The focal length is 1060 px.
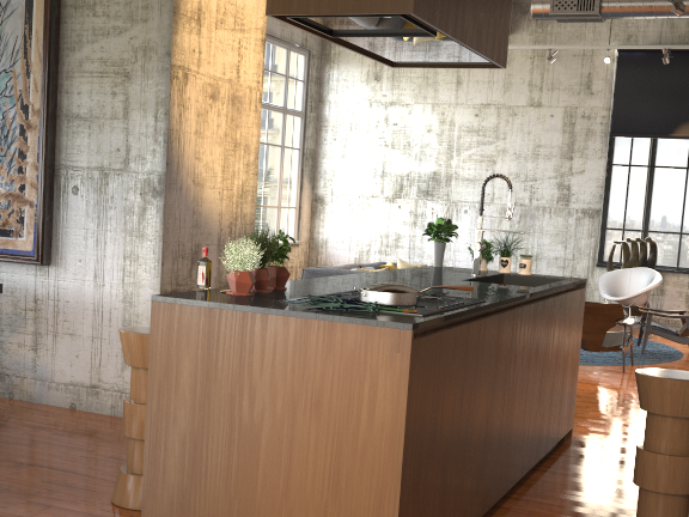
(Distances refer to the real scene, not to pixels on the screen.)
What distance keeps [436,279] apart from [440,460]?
2362 millimetres

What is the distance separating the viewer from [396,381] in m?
4.36

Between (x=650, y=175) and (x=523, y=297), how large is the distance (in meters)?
11.9

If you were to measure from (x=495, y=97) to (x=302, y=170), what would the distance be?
362cm

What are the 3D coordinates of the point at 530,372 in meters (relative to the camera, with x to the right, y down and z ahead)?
(1.16, 0.72, 6.65)

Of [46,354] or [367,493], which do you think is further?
[46,354]

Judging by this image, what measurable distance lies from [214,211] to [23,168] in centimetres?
152

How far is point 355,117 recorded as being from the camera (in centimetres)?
1915

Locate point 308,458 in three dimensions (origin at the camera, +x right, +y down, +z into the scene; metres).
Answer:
(-0.16, 0.86, 4.51)

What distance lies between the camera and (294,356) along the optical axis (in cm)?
452

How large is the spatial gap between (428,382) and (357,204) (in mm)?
14646

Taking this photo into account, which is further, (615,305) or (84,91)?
(615,305)

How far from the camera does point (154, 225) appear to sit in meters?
7.81

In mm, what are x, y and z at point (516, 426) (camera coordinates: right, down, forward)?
(1035, 1016, 6400)

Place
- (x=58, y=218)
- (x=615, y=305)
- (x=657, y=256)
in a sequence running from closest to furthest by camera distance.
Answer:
(x=58, y=218)
(x=615, y=305)
(x=657, y=256)

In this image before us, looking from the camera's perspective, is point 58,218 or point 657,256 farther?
point 657,256

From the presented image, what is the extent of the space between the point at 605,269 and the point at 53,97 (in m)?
11.6

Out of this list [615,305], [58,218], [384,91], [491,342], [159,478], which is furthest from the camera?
[384,91]

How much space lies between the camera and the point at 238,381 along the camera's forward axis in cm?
463

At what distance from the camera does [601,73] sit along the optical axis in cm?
1755

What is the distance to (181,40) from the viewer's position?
25.7 ft

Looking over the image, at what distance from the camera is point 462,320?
5225 mm

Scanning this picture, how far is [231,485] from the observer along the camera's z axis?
15.3 feet
